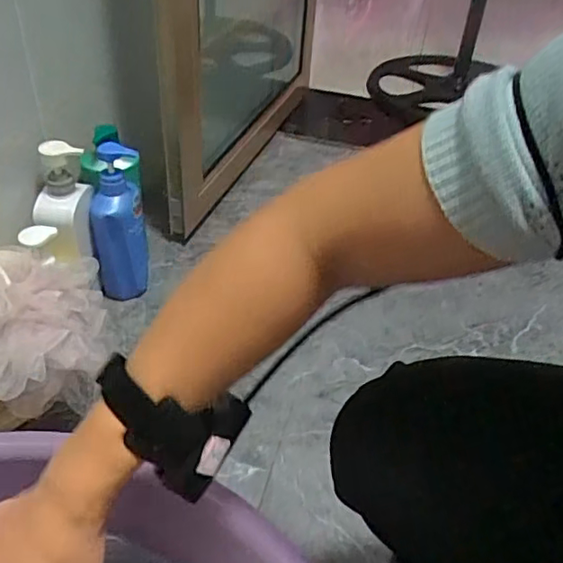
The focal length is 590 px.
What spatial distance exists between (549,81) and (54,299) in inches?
20.61

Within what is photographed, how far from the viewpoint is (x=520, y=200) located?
251 millimetres

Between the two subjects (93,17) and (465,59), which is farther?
(465,59)

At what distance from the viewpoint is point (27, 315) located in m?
0.586

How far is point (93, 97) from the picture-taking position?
0.853 m

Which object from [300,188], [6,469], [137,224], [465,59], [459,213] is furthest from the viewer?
[465,59]

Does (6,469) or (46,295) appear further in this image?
(46,295)

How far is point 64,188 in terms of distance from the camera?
0.814m

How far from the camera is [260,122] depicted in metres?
1.145

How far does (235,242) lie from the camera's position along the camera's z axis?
1.107 feet

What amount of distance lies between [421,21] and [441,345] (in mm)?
1727

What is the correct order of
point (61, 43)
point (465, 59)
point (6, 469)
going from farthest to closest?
point (465, 59)
point (61, 43)
point (6, 469)

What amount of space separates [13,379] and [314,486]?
0.364 m

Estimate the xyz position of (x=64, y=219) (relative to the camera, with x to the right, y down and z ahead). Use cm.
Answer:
(-30.2, -8.6, 82.6)

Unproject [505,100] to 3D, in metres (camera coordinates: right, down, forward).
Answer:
(0.096, -0.078, 0.255)

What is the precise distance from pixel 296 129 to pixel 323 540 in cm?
94.3

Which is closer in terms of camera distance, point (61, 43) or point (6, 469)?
point (6, 469)

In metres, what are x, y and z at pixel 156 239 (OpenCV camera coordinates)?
(-0.213, -0.071, 1.016)

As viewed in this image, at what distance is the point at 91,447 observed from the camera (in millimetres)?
327

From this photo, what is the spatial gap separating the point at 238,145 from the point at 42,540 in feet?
2.764

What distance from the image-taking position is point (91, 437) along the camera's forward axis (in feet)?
1.078

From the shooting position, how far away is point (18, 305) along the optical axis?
0.589 meters

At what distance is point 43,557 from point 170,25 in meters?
0.622
